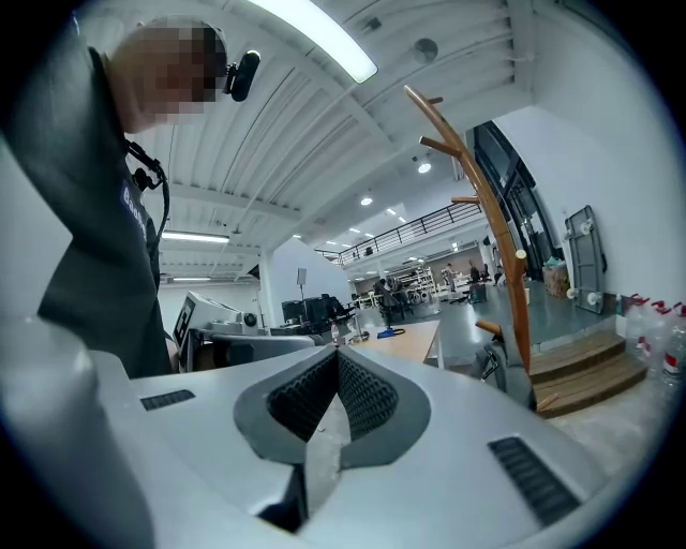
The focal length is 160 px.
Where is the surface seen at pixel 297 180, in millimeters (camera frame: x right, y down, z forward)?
(-635, -1285, 2117)

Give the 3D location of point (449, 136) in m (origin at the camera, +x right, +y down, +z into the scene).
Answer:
(0.230, -0.283, 0.247)

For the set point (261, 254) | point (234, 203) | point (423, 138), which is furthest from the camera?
point (261, 254)

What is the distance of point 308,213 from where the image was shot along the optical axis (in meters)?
2.719

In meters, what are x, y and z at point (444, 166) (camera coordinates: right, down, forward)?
(3.617, -3.633, 4.562)

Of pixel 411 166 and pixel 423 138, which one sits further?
pixel 411 166

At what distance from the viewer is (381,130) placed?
54.28 inches

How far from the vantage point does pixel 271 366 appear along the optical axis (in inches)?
2.92

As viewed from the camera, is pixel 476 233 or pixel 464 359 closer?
pixel 464 359

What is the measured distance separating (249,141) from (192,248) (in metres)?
2.969

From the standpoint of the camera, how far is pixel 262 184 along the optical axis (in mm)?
1810

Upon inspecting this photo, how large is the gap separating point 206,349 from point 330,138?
2131 millimetres

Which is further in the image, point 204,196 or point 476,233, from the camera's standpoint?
point 476,233

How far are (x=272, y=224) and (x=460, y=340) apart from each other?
12.621 feet

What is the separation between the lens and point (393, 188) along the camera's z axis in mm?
5220

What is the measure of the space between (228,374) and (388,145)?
225.1 centimetres

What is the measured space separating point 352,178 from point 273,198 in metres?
1.272

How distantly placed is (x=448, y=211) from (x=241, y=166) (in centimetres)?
632.6

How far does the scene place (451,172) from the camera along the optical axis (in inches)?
190.73

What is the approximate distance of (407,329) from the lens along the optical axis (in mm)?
1434

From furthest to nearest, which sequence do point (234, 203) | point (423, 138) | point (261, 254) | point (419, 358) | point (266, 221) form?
point (261, 254) > point (266, 221) > point (234, 203) > point (419, 358) > point (423, 138)

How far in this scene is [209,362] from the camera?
117 millimetres

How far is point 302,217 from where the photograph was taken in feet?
9.214
